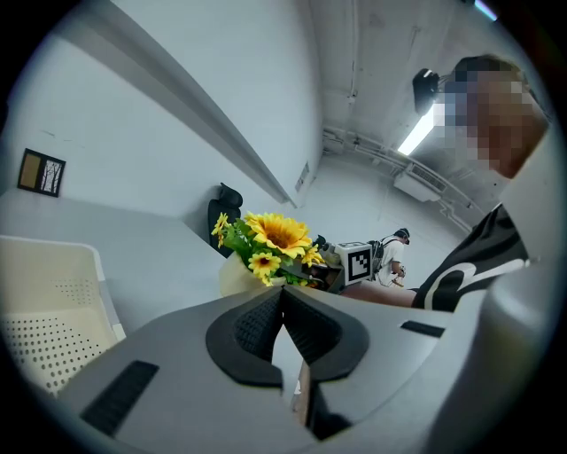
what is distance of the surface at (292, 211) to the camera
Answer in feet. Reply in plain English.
The camera sees the surface at (292, 211) at a depth of 9.5 ft.
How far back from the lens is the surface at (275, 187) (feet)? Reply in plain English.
From the viewpoint of this photo, the surface at (275, 187) is 6.3 ft away.
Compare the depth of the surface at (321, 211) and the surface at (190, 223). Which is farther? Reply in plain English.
Between the surface at (190, 223) and the surface at (321, 211), the one that lies farther from the camera is the surface at (321, 211).
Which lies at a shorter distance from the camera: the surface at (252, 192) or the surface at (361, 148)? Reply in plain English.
Checking the surface at (252, 192) against the surface at (361, 148), the one with less depth is the surface at (252, 192).
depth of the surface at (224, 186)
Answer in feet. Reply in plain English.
Looking through the camera, the surface at (224, 186) is about 3.2 ft away.
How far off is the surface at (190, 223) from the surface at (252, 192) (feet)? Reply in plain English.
Measured point to point, the surface at (252, 192) and the surface at (190, 223) are 2.5 ft apart.
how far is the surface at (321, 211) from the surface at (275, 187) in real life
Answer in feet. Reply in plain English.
The distance from the surface at (275, 187) to the surface at (321, 211) is 4.5 ft.
